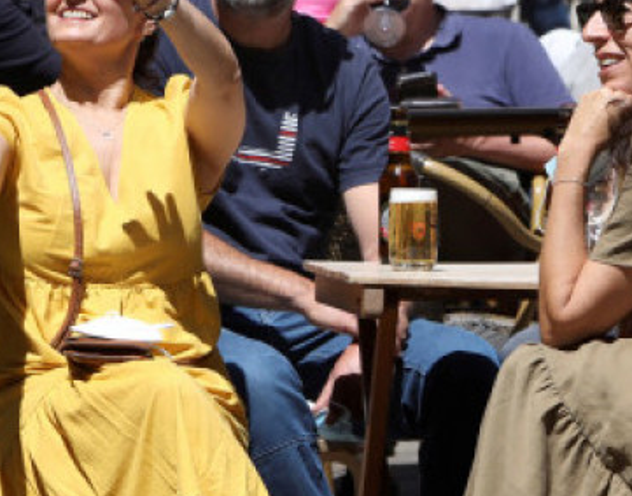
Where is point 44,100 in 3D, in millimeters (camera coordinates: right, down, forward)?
(-450, -244, 9947)

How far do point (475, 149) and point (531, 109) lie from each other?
195 cm

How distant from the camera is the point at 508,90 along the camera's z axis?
542 inches

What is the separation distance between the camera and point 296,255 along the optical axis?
36.9 feet

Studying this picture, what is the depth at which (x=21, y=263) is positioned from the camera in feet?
31.9

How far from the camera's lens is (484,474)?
8.88 meters

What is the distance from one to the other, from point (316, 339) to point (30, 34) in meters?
3.72

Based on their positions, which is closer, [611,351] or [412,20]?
[611,351]

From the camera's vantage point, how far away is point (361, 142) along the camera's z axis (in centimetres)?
1135

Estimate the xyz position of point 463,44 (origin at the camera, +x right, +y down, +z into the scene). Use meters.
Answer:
(0.34, -0.47, 13.81)

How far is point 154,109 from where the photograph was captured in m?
10.1

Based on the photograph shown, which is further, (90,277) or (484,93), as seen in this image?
(484,93)

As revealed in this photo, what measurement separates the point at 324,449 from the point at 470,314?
2.78 m

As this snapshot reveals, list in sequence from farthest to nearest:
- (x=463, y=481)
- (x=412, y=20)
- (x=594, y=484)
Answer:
(x=412, y=20), (x=463, y=481), (x=594, y=484)

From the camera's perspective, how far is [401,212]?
9922 mm

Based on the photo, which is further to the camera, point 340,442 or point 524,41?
point 524,41

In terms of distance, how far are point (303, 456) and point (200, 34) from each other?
917 mm

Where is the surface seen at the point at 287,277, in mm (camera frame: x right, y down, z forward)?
(-51, 54, 10875)

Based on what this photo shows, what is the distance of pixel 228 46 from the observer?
979cm

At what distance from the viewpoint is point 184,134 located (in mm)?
10009

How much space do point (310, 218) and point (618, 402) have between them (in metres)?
2.69

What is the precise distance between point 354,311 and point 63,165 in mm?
650

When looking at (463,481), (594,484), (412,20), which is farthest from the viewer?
(412,20)
